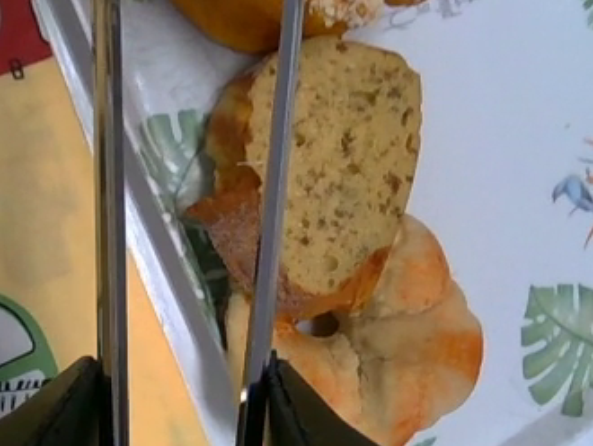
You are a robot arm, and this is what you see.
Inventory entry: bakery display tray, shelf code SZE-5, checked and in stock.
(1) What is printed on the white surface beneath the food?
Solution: Green leaves and small colorful designs
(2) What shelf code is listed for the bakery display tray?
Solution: The shelf code listed is SZE-5.
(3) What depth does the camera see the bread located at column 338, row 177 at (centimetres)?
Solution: About 26.2 cm.
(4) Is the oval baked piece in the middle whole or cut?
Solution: Cut, with its inside showing
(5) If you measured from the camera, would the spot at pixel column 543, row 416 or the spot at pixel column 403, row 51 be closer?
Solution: The spot at pixel column 403, row 51.
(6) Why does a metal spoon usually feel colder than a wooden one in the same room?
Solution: Metal conducts heat away from your hand faster than wood does.
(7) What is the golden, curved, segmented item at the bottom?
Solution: A croissant-like bread roll
